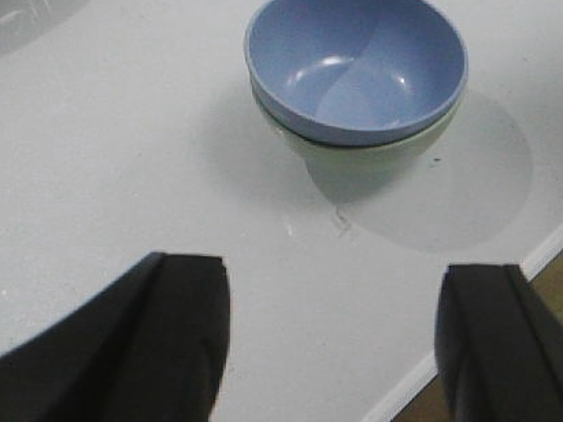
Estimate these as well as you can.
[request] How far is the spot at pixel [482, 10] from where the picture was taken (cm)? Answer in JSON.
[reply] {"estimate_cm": 49.5}
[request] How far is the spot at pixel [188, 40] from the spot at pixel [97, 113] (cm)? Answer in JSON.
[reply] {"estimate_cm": 9.0}
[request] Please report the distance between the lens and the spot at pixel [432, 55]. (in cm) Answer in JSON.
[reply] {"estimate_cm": 41.8}
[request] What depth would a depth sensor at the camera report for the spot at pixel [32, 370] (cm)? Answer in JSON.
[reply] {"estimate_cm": 8.4}
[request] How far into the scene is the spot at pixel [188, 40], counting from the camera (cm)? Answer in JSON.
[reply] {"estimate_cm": 51.6}
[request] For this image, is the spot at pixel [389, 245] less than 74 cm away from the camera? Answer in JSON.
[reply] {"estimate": true}
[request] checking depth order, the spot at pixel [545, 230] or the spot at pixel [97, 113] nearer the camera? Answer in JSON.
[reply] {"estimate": "spot at pixel [545, 230]"}
